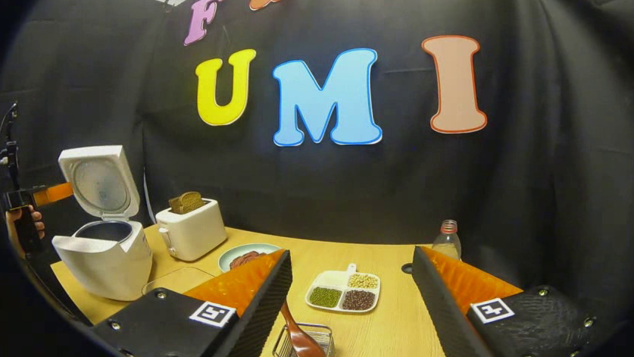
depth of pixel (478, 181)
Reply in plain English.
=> The camera is separated from pixel (478, 181) by 538 millimetres.
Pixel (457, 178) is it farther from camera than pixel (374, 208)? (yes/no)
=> no
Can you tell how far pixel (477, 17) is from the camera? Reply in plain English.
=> The distance from the camera to pixel (477, 17) is 419 millimetres.
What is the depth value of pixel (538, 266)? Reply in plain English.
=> Looking through the camera, pixel (538, 266) is about 481 millimetres away.
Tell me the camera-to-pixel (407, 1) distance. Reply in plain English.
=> The camera sees pixel (407, 1) at a depth of 493 millimetres.
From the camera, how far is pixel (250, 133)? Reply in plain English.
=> Pixel (250, 133) has a depth from the camera of 789 millimetres.
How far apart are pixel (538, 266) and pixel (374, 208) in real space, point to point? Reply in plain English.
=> The estimated distance from pixel (374, 208) to pixel (538, 266) is 605 millimetres.
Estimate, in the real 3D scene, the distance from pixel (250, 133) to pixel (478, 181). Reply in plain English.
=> The vector from pixel (250, 133) to pixel (478, 181) has a length of 720 millimetres.
